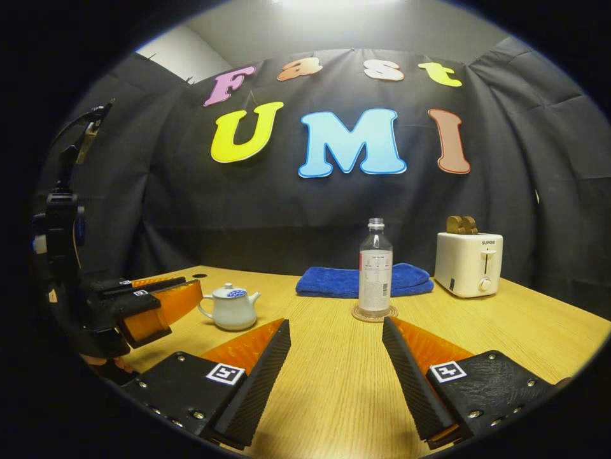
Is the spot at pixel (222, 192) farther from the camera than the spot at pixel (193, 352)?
Yep
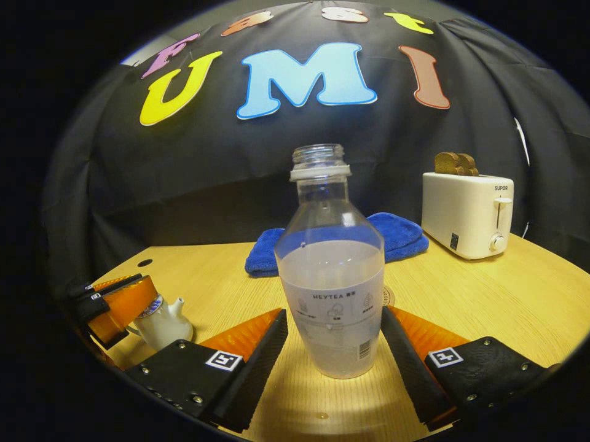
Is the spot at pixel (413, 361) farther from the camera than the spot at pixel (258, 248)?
Nope
